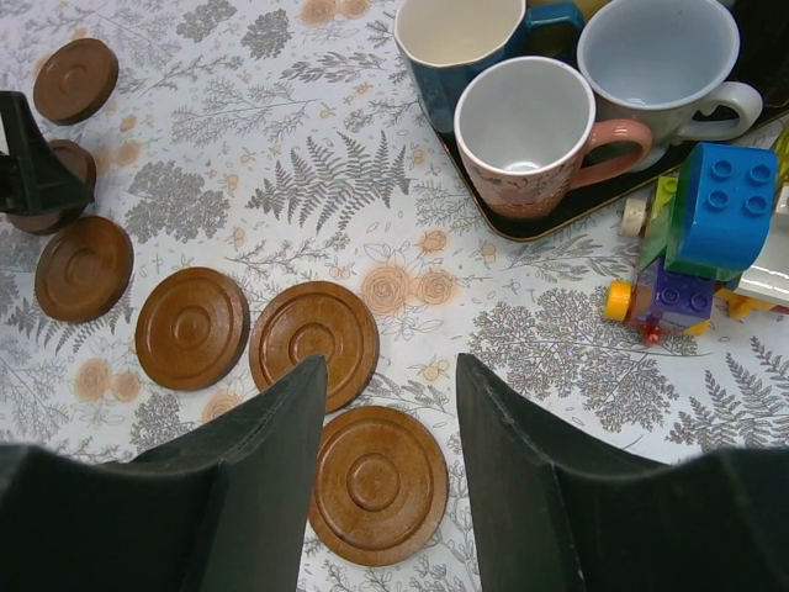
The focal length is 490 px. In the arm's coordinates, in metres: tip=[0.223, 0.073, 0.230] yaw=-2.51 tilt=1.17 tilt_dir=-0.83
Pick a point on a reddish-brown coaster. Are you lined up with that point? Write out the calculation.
Reddish-brown coaster: at (382, 480)
Where the gripper would land if lowered vertically: (473, 410)
Offset right in the picture ≈ -0.067 m
Offset up in the picture ≈ -0.049 m
Picture right, in the arm's axes = (cos(yaw), sin(yaw)) = (cos(-2.51), sin(-2.51)) = (-0.807, -0.590)
Picture up, in the arm's axes = (-sin(yaw), cos(yaw)) = (0.590, -0.807)
Move = offset right × picture right + offset up × picture up = -0.067 × (-0.807, -0.590) + (-0.049) × (0.590, -0.807) = (0.025, 0.079) m
Target = tip + move = (0.223, 0.073) + (0.025, 0.079) = (0.248, 0.152) m
Length of the move = √(0.025² + 0.079²) = 0.083 m
Lined up (within 0.02 m)? 0.083 ≥ 0.02, so no
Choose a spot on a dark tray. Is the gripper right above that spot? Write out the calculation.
Dark tray: at (587, 200)
Where the gripper would land if lowered vertically: (473, 410)
Offset right in the picture ≈ 0.091 m
Offset up in the picture ≈ 0.143 m
Picture right, in the arm's axes = (cos(yaw), sin(yaw)) = (cos(-2.51), sin(-2.51)) = (-0.807, -0.590)
Picture up, in the arm's axes = (-sin(yaw), cos(yaw)) = (0.590, -0.807)
Move = offset right × picture right + offset up × picture up = 0.091 × (-0.807, -0.590) + 0.143 × (0.590, -0.807) = (0.011, -0.169) m
Target = tip + move = (0.223, 0.073) + (0.011, -0.169) = (0.234, -0.096) m
Length of the move = √(0.011² + (-0.169)²) = 0.169 m
Lined up (within 0.02 m)? 0.169 ≥ 0.02, so no
